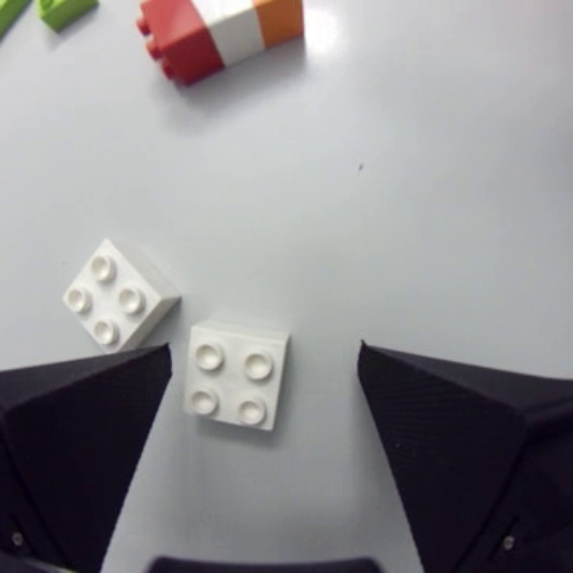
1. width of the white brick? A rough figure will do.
Roughly 3 centimetres.
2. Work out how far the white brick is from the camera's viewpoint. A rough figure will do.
11 centimetres, roughly.
